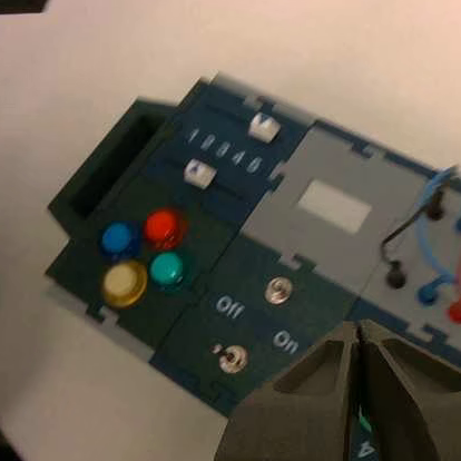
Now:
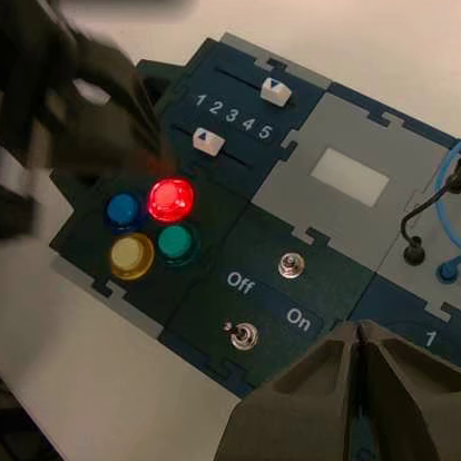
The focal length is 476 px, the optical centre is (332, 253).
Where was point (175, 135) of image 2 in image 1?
[168, 169]
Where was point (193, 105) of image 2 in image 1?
[185, 140]
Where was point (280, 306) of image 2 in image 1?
[267, 330]
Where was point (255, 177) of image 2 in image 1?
[244, 207]
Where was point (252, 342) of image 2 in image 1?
[240, 365]
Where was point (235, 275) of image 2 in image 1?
[224, 300]
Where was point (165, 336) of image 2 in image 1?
[156, 360]
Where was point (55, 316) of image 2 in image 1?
[47, 345]
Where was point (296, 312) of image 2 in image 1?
[283, 335]
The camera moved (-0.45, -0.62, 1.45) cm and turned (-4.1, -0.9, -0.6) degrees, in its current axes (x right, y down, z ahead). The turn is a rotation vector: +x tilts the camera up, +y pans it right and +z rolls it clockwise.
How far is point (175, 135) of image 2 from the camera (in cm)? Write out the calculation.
Match in image 1: (168, 169)
Lens distortion: small
Corrected for the turn = (168, 169) rotated by (4.1, 0.9, 0.6) degrees = (175, 132)
Disparity in y = 132 - 135 = -3 px, too small to triangulate
Depth ≈ 34.4 cm
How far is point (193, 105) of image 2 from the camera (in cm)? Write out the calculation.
Match in image 1: (185, 140)
Lens distortion: small
Corrected for the turn = (185, 140) rotated by (4.1, 0.9, 0.6) degrees = (192, 102)
Disparity in y = 102 - 105 = -3 px, too small to triangulate
Depth ≈ 35.0 cm
